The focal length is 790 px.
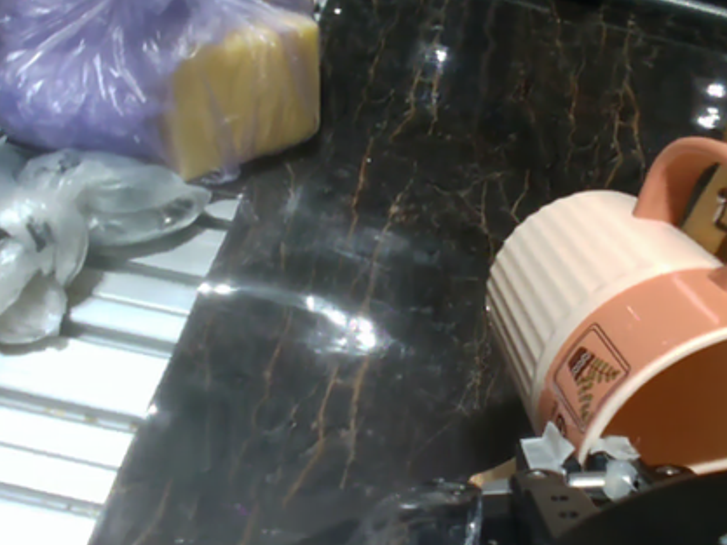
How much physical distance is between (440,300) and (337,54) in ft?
0.723

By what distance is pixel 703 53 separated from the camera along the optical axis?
2.016 feet

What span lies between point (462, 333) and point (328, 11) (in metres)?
0.294

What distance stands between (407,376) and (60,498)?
0.170 meters

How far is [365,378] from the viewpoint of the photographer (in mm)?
411

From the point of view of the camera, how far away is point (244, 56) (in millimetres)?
433

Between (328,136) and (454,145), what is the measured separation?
0.083 meters

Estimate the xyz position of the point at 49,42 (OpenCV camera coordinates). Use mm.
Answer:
(-158, -116, 420)

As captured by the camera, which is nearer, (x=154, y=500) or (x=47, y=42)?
(x=154, y=500)

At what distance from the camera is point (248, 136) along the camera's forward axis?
18.13 inches

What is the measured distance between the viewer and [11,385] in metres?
0.397

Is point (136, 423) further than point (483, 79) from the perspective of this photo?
No

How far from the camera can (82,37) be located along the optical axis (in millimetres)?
421

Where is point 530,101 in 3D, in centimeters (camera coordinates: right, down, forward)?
(12.0, -12.2, 55.9)

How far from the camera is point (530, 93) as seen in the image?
0.564m

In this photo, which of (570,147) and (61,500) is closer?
(61,500)

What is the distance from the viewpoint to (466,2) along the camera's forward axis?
625 mm
